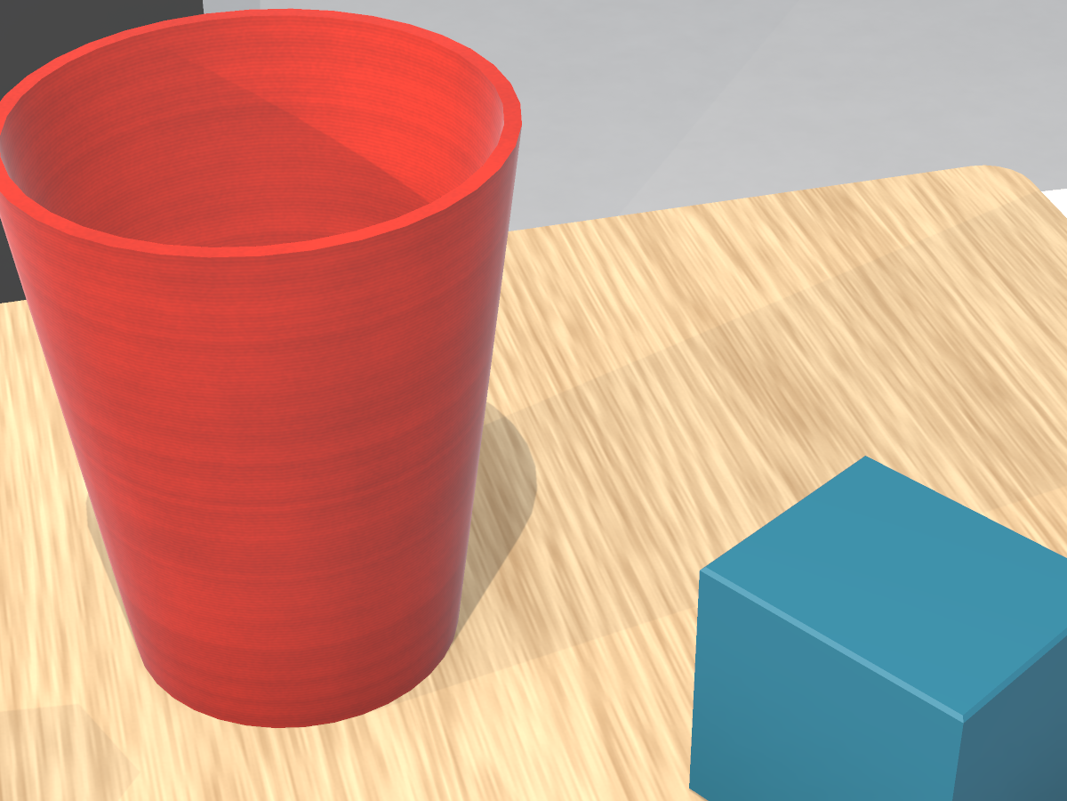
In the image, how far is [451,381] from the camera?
0.365 meters

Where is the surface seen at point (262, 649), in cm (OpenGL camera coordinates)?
(-4.8, -4.4, -38.5)

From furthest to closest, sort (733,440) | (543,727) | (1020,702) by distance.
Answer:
(733,440), (543,727), (1020,702)

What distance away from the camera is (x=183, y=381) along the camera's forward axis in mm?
344

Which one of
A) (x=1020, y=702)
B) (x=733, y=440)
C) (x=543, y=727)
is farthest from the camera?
(x=733, y=440)

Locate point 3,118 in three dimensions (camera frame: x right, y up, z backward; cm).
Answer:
(-9.0, 4.8, -36.4)

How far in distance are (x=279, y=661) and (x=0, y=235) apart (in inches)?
44.46

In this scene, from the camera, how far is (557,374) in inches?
19.51

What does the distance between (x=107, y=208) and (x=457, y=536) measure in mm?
88

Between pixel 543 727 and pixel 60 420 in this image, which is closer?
pixel 543 727

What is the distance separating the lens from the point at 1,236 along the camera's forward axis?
146.0 cm

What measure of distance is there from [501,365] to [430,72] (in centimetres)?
11.9

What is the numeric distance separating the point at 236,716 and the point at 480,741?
45 mm

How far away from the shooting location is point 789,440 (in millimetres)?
473

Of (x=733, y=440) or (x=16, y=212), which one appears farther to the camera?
(x=733, y=440)

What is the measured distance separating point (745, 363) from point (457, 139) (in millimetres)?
131

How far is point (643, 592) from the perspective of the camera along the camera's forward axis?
1.413 feet

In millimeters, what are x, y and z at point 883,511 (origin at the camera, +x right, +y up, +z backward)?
(60, -19, -368)

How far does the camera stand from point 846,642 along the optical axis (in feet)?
1.116

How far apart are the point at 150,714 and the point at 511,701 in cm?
6.7

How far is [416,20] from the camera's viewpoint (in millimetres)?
2650

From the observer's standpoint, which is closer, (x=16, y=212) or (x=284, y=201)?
(x=16, y=212)

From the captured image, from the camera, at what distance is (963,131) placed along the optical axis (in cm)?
240.1
